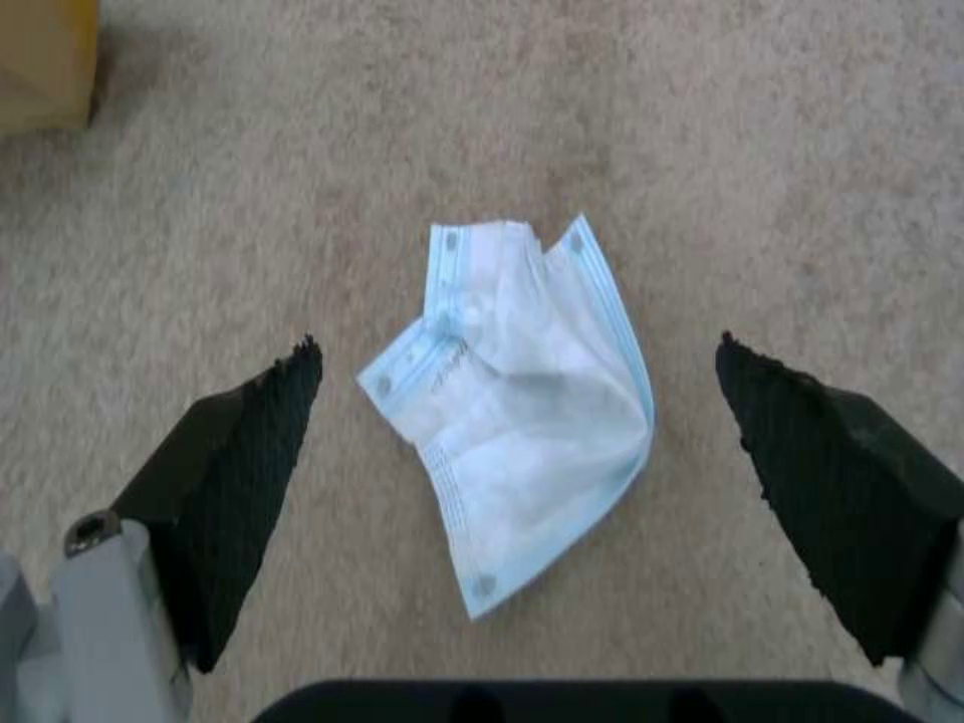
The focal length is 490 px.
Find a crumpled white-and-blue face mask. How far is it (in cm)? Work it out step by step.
Location: (522, 404)
Endpoints: (409, 443), (635, 337)
Apparent size = √((635 − 409)² + (443 − 337)²) = 250 px
Real size ≈ 9.3 cm
Distance = focal length × real size / apparent size = 490 × 9.3 / 250 = 18.2 cm
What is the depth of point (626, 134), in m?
0.238
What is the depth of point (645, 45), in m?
0.257
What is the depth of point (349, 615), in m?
0.174
